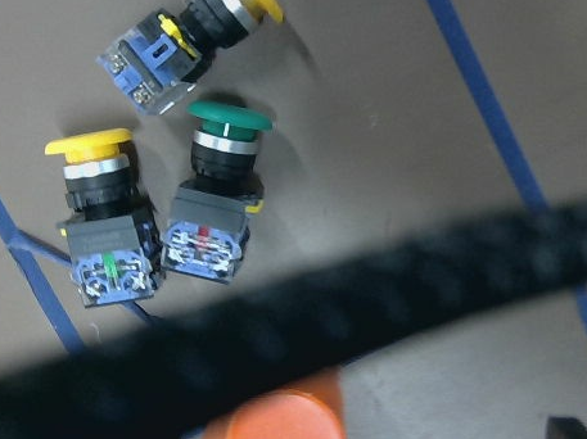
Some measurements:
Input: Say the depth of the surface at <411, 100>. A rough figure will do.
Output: ~283 mm.
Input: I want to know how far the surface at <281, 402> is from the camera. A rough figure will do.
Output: ~227 mm.
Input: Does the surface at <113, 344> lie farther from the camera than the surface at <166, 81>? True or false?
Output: True.
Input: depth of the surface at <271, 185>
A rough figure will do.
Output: ~296 mm.
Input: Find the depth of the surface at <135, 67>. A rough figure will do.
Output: ~258 mm.
